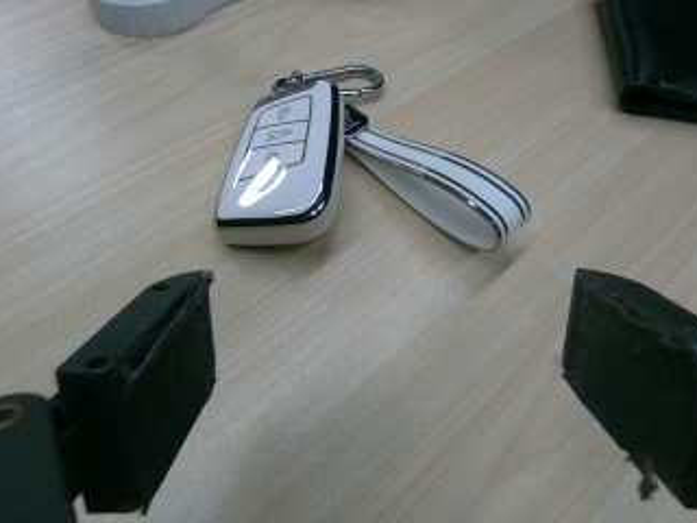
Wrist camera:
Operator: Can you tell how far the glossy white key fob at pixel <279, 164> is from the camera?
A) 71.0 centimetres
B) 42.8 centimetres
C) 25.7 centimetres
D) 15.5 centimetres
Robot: D) 15.5 centimetres
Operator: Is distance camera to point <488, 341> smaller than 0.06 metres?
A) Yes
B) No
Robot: B) No
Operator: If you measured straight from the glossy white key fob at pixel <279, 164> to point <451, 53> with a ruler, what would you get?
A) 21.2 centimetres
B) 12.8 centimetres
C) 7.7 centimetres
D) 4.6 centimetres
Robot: B) 12.8 centimetres
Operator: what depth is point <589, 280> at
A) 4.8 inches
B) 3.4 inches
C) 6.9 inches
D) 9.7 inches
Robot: B) 3.4 inches
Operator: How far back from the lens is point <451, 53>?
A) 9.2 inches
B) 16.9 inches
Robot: A) 9.2 inches
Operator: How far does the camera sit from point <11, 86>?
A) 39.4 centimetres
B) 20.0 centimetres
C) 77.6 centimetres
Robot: B) 20.0 centimetres
